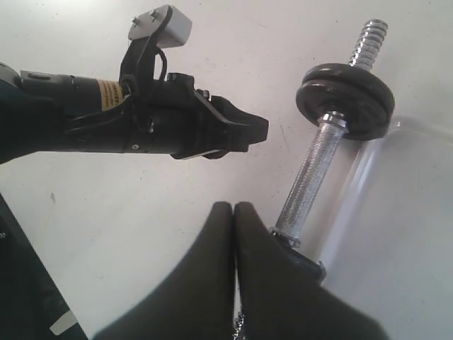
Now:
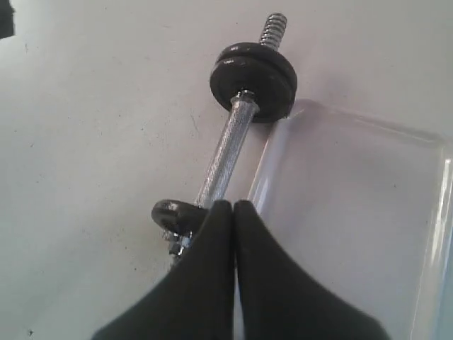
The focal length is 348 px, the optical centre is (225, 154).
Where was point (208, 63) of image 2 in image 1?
[299, 69]
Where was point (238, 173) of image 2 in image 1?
[322, 190]
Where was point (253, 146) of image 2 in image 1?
[341, 162]
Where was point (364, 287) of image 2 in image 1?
out of view
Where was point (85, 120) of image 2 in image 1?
hidden
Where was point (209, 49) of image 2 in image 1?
[301, 53]
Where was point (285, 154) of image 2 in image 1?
[375, 174]
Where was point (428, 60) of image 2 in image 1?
out of view
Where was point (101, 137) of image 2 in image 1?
hidden
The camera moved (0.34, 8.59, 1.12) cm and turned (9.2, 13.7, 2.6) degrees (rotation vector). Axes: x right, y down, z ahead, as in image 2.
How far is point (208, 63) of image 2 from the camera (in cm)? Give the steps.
In image 1: (299, 69)
Lens distortion: small
Corrected for the turn = (299, 69) rotated by (-9.2, -13.7, -2.6) degrees = (211, 127)
Disparity in y = 127 − 63 = 64 px
Pixels from centre = 127 − 154 = -27 px
Depth = (focal length × move down − pixels from centre × move ahead) / disparity = (348 × 8.59 − (-27) × 1.12) / 64 = (2989.32 − (-30.24)) / 64 = 3019.56 / 64 = 47.2 cm
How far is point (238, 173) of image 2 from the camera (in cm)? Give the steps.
In image 1: (322, 190)
Lens distortion: small
Corrected for the turn = (322, 190) rotated by (-9.2, -13.7, -2.6) degrees = (241, 243)
Disparity in y = 243 − 173 = 70 px
Pixels from centre = 243 − 154 = 89 px
Depth = (focal length × move down − pixels from centre × move ahead) / disparity = (348 × 8.59 − 89 × 1.12) / 70 = (2989.32 − 99.68) / 70 = 2889.64 / 70 = 41.3 cm
